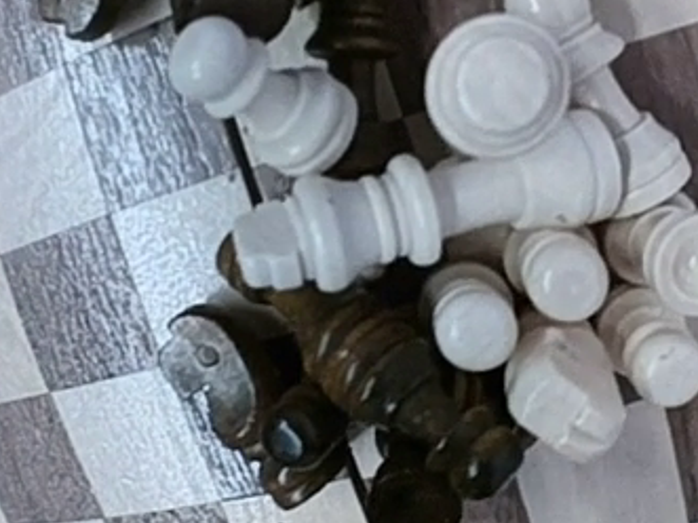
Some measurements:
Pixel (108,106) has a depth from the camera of 12.7 cm.
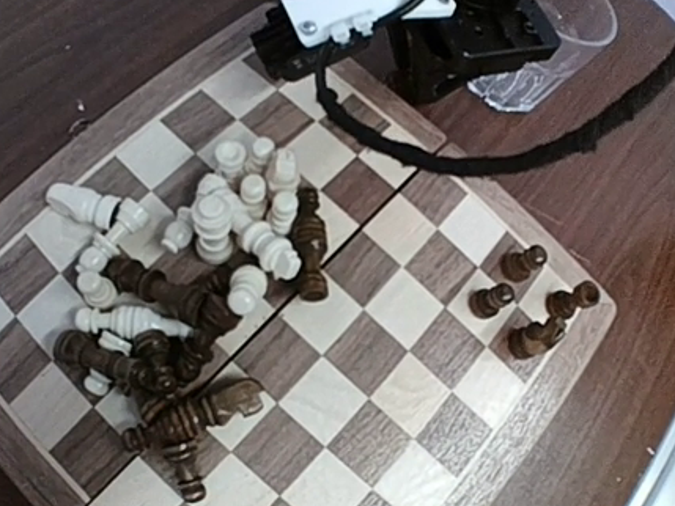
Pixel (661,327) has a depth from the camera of 31.9 cm.
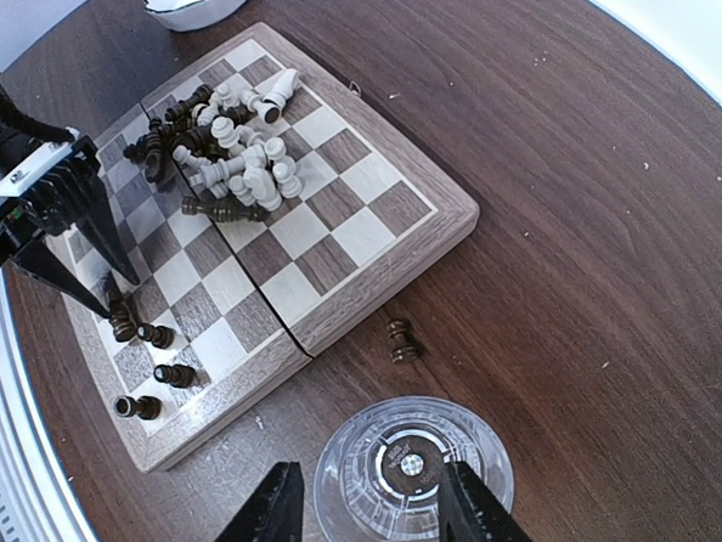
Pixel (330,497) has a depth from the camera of 15.8 cm.
